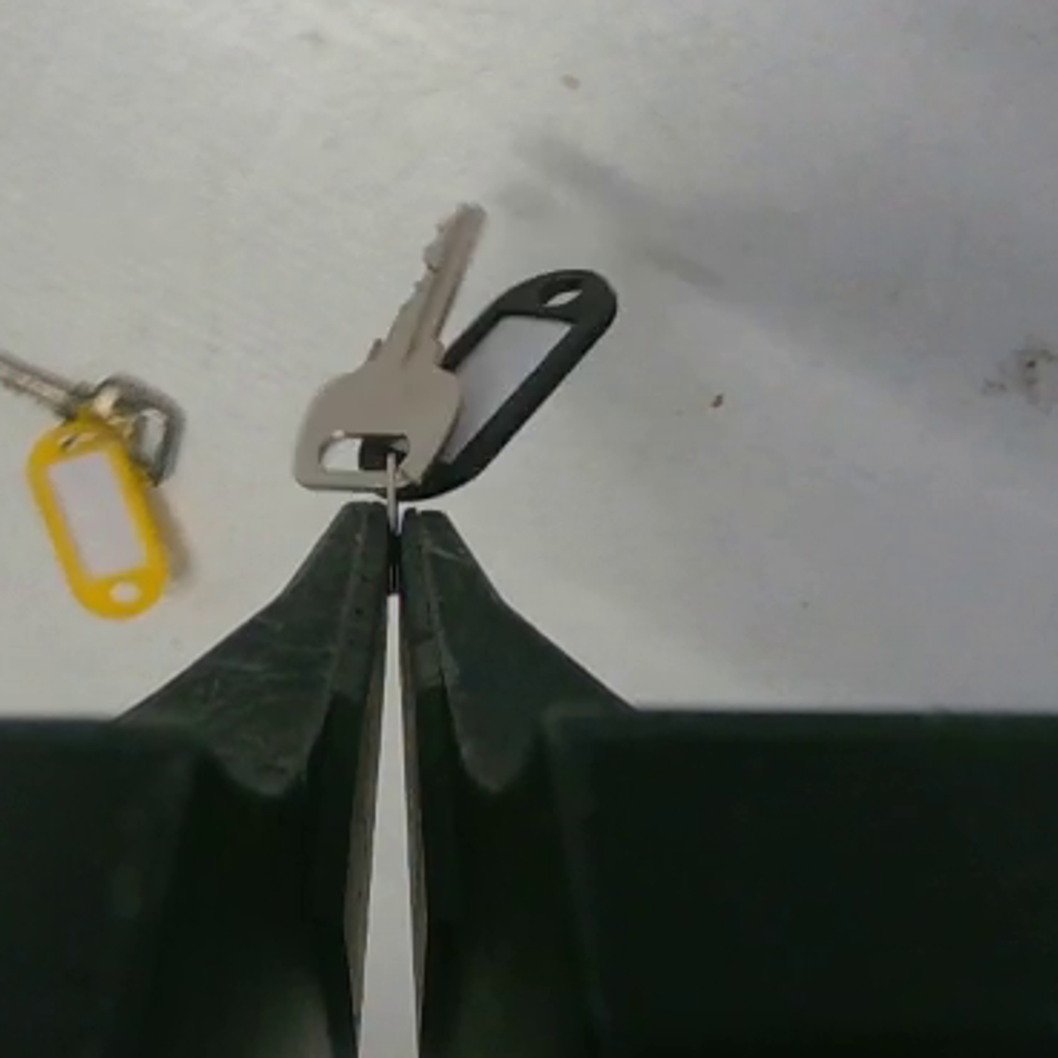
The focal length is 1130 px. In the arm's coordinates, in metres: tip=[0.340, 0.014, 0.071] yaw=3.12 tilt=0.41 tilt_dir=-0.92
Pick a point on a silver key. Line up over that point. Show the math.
Silver key: at (399, 397)
Going straight down, the gripper lands at: (487, 325)
Offset right in the image: about -0.003 m
Offset up in the image: about 0.012 m (measured parallel to the ground, though from here the point appears below the landing spot)
Image right, in the arm's axes = (cos(yaw), sin(yaw)) = (cos(3.12), sin(3.12)) = (-1.000, 0.022)
Image up, in the arm's axes = (-sin(yaw), cos(yaw)) = (-0.022, -1.000)
Move = offset right * image right + offset up * image up = -0.003 * (-1.000, 0.022) + 0.012 * (-0.022, -1.000) = (0.003, -0.012) m
New position = tip + move = (0.340, 0.014) + (0.003, -0.012) = (0.343, 0.002) m
Length of the move = sqrt(0.003^2 + (-0.012)^2) = 0.012 m
Lined up to begin with (within 0.02 m)? 0.012 < 0.02, so yes
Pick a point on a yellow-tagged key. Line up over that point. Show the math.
Yellow-tagged key: at (81, 468)
Going straight down, the gripper lands at: (487, 325)
Offset right in the image: about -0.088 m
Offset up in the image: about -0.050 m
Image right, in the arm's axes = (cos(yaw), sin(yaw)) = (cos(3.12), sin(3.12)) = (-1.000, 0.022)
Image up, in the arm's axes = (-sin(yaw), cos(yaw)) = (-0.022, -1.000)
Move = offset right * image right + offset up * image up = -0.088 * (-1.000, 0.022) + (-0.050) * (-0.022, -1.000) = (0.089, 0.048) m
New position = tip + move = (0.340, 0.014) + (0.089, 0.048) = (0.429, 0.062) m
Length of the move = sqrt(0.089^2 + 0.048^2) = 0.101 m
Lined up to begin with (within 0.02 m)? 0.101 >= 0.02, so no
